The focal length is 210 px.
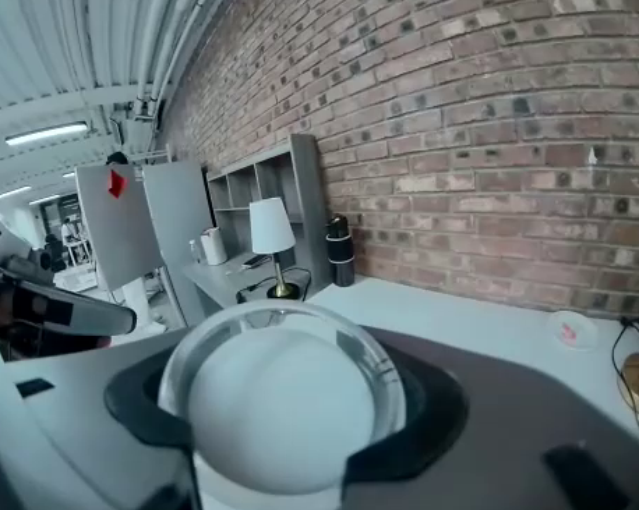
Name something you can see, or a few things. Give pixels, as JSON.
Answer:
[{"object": "cup", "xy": [278, 407]}]

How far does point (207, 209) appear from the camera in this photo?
1655mm

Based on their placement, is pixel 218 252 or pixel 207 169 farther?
pixel 207 169

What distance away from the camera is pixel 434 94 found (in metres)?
0.456

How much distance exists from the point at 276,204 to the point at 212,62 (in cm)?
141.0

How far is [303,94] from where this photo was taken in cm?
71.5

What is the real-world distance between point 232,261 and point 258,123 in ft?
2.777

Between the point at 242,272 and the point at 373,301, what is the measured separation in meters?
0.706

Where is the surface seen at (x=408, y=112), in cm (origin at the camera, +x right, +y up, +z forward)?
(27.5, 40.1, 52.3)

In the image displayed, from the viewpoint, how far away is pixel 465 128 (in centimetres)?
45.2

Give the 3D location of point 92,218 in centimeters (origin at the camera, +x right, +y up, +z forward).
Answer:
(-139.8, 18.4, 84.3)

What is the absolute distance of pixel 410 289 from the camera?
722mm

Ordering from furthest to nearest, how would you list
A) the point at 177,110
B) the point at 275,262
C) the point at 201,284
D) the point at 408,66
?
the point at 177,110, the point at 201,284, the point at 275,262, the point at 408,66

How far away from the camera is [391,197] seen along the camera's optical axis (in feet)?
2.204

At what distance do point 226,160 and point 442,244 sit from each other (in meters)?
1.410

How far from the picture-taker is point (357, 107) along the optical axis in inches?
24.04

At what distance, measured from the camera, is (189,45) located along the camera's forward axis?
1.110 metres

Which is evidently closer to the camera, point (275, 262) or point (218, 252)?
point (275, 262)
